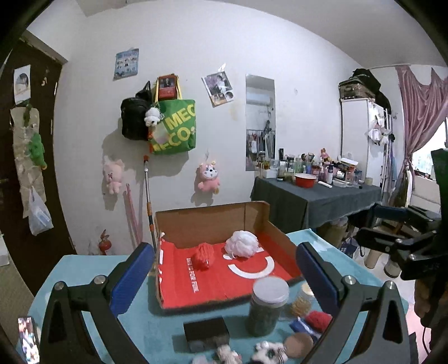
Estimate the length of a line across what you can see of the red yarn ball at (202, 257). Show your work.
Actual size ≈ 7.4 cm
Opposite edges: (200, 243), (205, 270)
Apparent size = sqrt((205 - 200)^2 + (270 - 243)^2) = 27 px
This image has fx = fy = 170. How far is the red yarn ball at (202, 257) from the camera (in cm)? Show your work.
Depth = focal length * actual size / apparent size = 170 * 7.4 / 27 = 46.6 cm
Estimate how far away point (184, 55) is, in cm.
102.6
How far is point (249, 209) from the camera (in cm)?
55.9
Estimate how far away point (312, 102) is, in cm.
145.2
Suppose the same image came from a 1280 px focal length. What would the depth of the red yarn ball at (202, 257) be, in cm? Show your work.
Depth = focal length * actual size / apparent size = 1280 * 7.4 / 27 = 350.8 cm
